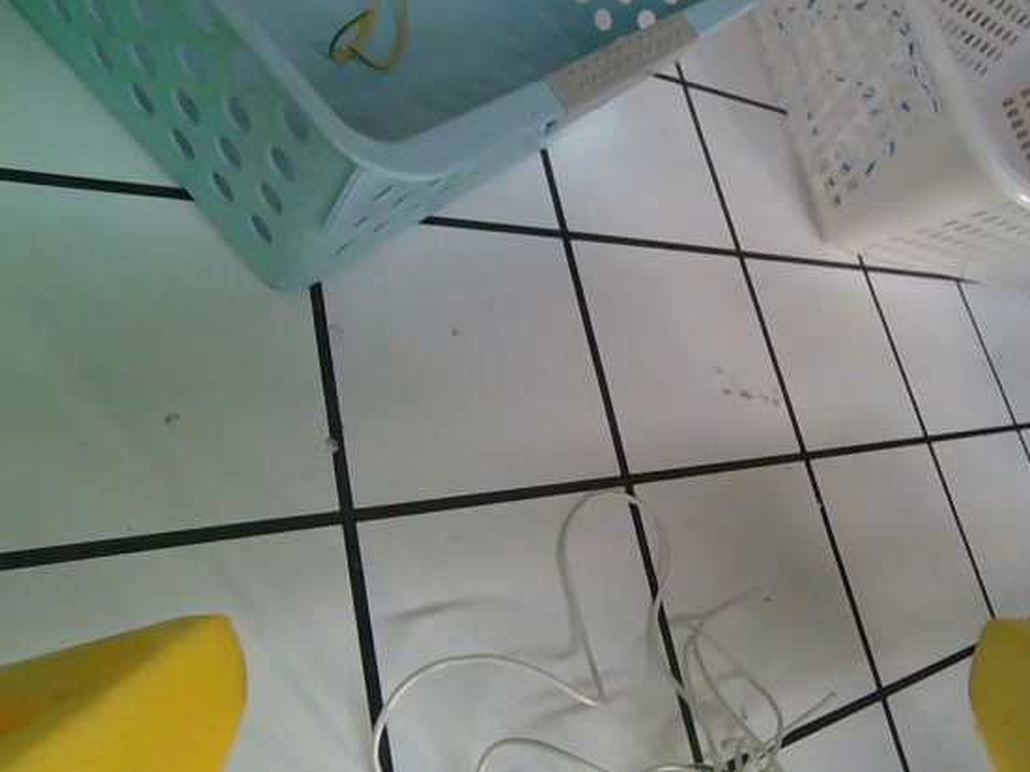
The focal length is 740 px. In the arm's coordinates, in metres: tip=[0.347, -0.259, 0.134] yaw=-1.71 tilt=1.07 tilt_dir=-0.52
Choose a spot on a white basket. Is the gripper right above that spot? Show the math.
White basket: at (972, 139)
Going straight down, the gripper lands at: (323, 710)
Offset right in the picture ≈ 0.184 m
Offset up in the picture ≈ 0.208 m
Picture right, in the arm's axes = (cos(yaw), sin(yaw)) = (cos(-1.71), sin(-1.71)) = (-0.139, -0.990)
Picture up, in the arm's axes = (-sin(yaw), cos(yaw)) = (0.990, -0.139)
Move = offset right × picture right + offset up × picture up = 0.184 × (-0.139, -0.990) + 0.208 × (0.990, -0.139) = (0.180, -0.211) m
Target = tip + move = (0.347, -0.259) + (0.180, -0.211) = (0.527, -0.470) m
Length of the move = √(0.180² + (-0.211)²) = 0.277 m
Lined up (within 0.02 m)? 0.277 ≥ 0.02, so no
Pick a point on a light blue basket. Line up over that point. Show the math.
Light blue basket: at (243, 139)
Going straight down, the gripper lands at: (323, 710)
Offset right in the picture ≈ -0.055 m
Offset up in the picture ≈ 0.120 m
Picture right, in the arm's axes = (cos(yaw), sin(yaw)) = (cos(-1.71), sin(-1.71)) = (-0.139, -0.990)
Picture up, in the arm's axes = (-sin(yaw), cos(yaw)) = (0.990, -0.139)
Move = offset right × picture right + offset up × picture up = -0.055 × (-0.139, -0.990) + 0.120 × (0.990, -0.139) = (0.126, 0.038) m
Target = tip + move = (0.347, -0.259) + (0.126, 0.038) = (0.473, -0.221) m
Length of the move = √(0.126² + 0.038²) = 0.132 m
Already lined up (within 0.02 m)? 0.132 ≥ 0.02, so no
